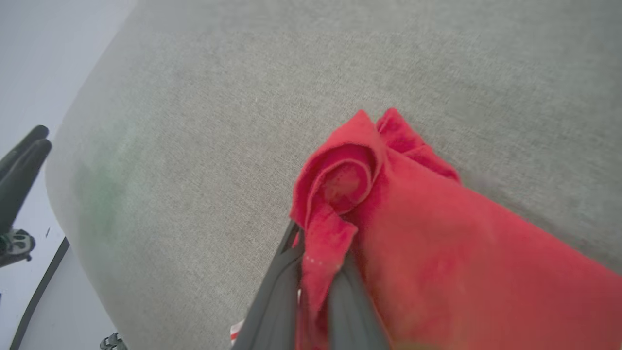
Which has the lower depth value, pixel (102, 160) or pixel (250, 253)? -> pixel (250, 253)
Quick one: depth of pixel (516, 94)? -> around 14cm
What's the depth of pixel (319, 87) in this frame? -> around 19cm
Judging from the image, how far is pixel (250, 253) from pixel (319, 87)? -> around 14cm
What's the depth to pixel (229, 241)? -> around 18cm
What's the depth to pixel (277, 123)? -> around 19cm
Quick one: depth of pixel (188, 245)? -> around 19cm
